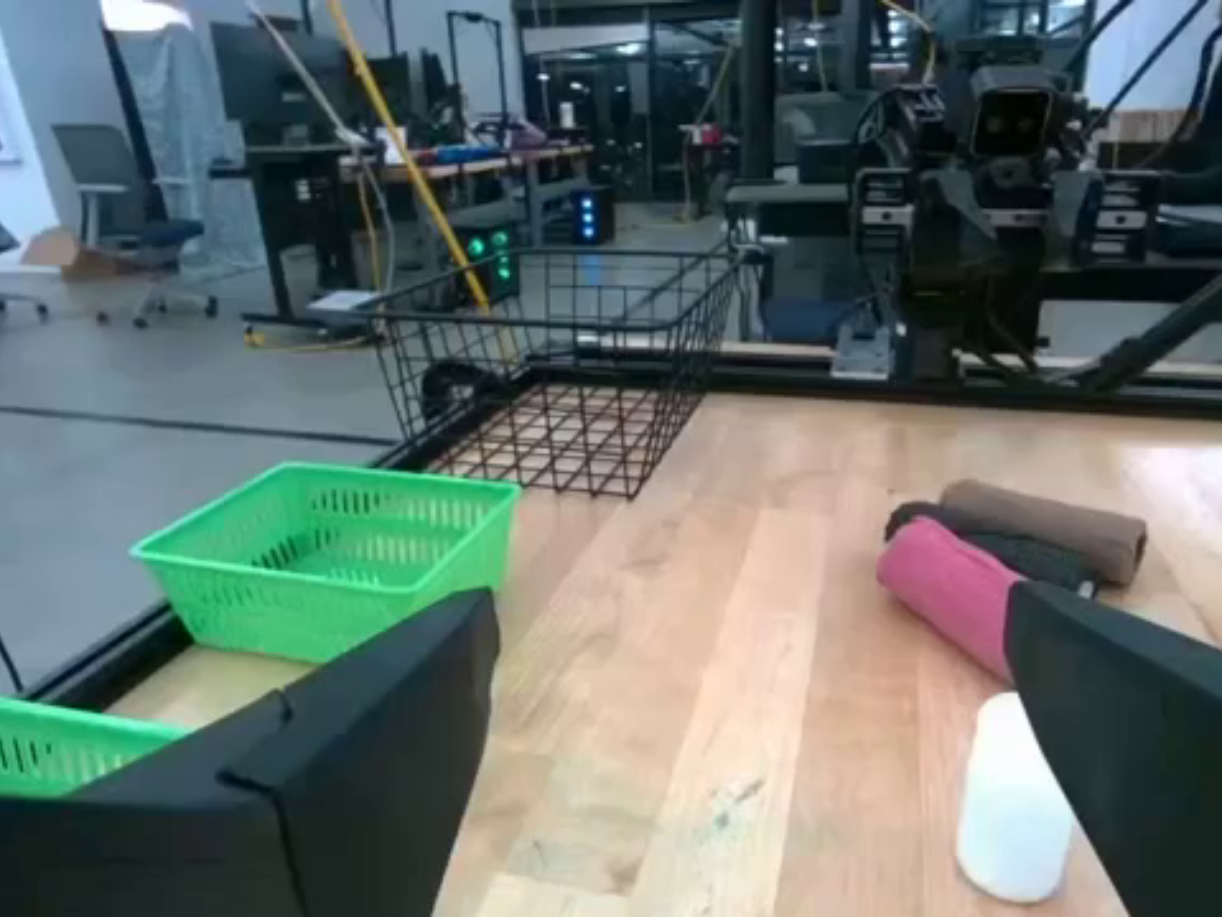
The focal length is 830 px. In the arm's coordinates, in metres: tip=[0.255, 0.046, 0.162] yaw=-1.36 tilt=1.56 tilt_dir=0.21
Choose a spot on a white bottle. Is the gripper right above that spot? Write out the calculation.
White bottle: at (1014, 836)
Spot straight below the gripper: below the picture
Gap right in the picture ≈ 0.090 m
Gap up in the picture ≈ 0.101 m
Picture right, in the arm's axes = (cos(yaw), sin(yaw)) = (cos(-1.36), sin(-1.36)) = (0.209, -0.978)
Picture up, in the arm's axes = (-sin(yaw), cos(yaw)) = (0.978, 0.209)
Move = gap right × picture right + gap up × picture up = 0.090 × (0.209, -0.978) + 0.101 × (0.978, 0.209) = (0.118, -0.067) m
New position = tip + move = (0.255, 0.046) + (0.118, -0.067) = (0.373, -0.021) m
Distance to move = √(0.118² + (-0.067)²) = 0.136 m
Lined up (within 0.02 m)? 0.136 ≥ 0.02, so no
